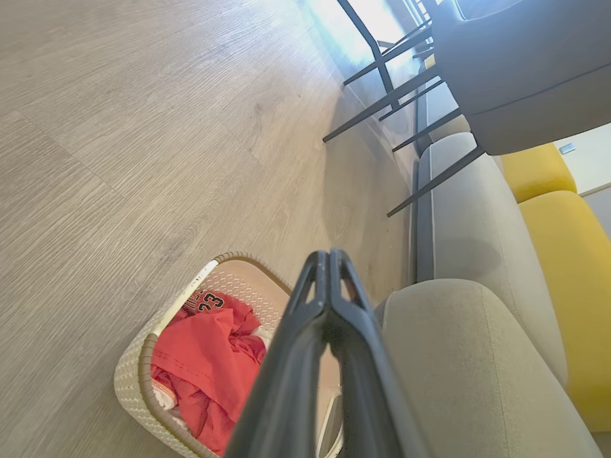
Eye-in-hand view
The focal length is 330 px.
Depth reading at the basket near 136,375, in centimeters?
Looks like 34.4 centimetres.
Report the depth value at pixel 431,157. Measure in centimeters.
The camera is 160.1 centimetres from pixel 431,157.
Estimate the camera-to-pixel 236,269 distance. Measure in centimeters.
Pixel 236,269 sits about 49.9 centimetres away.
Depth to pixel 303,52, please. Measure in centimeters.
121.2 centimetres, roughly.
